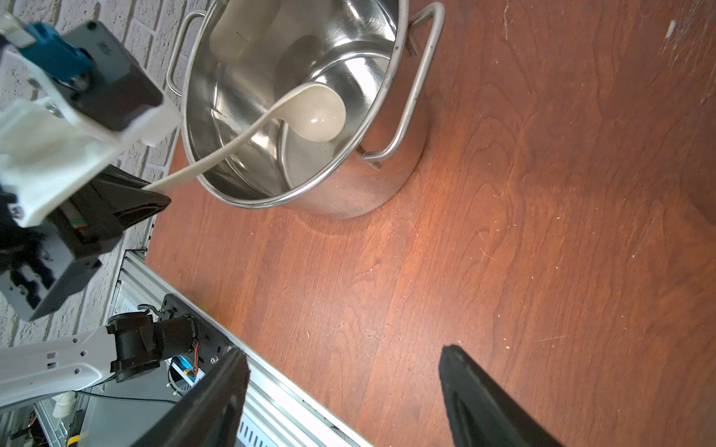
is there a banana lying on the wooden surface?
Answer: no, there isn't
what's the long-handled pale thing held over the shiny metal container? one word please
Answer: ladle
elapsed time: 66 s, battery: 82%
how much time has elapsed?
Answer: 66 seconds
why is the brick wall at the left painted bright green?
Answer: the brick wall isn't green, it's white.
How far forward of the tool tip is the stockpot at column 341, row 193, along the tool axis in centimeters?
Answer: 17.7 cm
